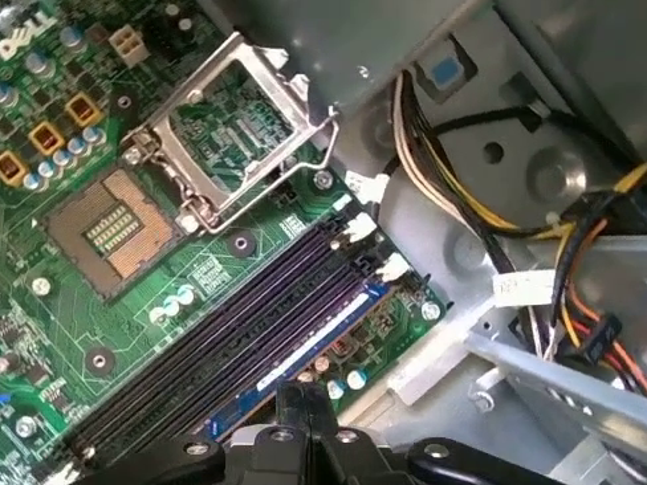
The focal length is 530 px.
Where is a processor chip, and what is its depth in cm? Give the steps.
Location: (110, 229)
Edge pixels: (79, 192), (145, 271)
Apparent span = sqrt((145 - 79)^2 + (271 - 192)^2) = 103 px
Real span ≈ 4.1 cm
Distance = focal length * real span / apparent span = 530 * 4.1 / 103 = 21.1 cm
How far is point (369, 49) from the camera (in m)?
0.142
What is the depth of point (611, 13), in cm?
18.9
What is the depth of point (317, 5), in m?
0.149
